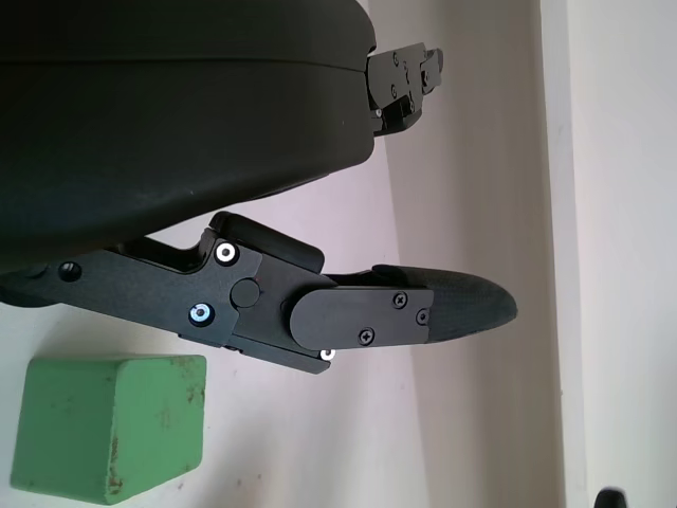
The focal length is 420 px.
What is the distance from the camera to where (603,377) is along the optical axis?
1.646 ft

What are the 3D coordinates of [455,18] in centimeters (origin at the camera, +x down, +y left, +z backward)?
(-26.3, -13.4, -46.7)

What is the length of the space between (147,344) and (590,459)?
1.911 feet

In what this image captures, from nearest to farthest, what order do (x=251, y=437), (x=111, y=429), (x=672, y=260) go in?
1. (x=111, y=429)
2. (x=251, y=437)
3. (x=672, y=260)

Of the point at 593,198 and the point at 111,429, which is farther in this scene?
the point at 593,198

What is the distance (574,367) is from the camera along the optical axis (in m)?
0.494

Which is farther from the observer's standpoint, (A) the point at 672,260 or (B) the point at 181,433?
(A) the point at 672,260

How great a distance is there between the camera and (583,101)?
43.5 cm

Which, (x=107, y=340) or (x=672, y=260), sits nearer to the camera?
(x=107, y=340)

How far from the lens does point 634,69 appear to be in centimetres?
41.5

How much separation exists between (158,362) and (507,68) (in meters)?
0.466

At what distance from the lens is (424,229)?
538 mm

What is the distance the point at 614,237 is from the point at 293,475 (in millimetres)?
415

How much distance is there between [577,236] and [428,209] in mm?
171

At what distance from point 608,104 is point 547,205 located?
0.119 meters

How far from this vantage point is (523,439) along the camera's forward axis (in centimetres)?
57.3

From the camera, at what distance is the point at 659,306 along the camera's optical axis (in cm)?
46.1

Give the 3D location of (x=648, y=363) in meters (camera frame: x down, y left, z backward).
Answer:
(0.132, -0.364, -0.480)

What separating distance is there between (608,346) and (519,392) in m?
0.127

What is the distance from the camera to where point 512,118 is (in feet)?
1.532

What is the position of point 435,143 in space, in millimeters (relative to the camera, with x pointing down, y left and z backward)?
(-131, -120, -508)

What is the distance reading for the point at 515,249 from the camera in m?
0.505

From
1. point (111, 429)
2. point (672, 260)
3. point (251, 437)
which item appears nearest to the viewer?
point (111, 429)
